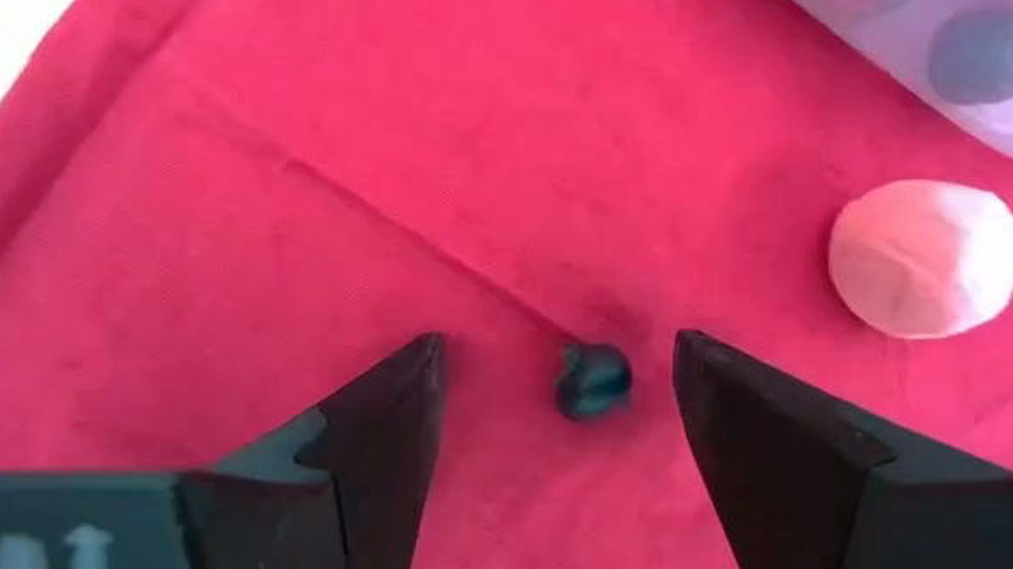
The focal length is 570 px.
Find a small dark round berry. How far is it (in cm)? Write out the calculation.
Location: (594, 381)
Opposite edges: (555, 382), (629, 382)
Apparent size = 629 − 555 = 74 px
Physical size ≈ 1.4 cm
Depth = focal length × physical size / apparent size = 570 × 1.4 / 74 = 10.8 cm
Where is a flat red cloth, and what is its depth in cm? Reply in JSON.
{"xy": [287, 165], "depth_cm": 10.4}
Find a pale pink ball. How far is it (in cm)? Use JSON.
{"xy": [924, 260], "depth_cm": 10.4}
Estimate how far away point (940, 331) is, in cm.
10.8
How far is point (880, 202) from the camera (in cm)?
10.9
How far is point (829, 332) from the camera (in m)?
0.123
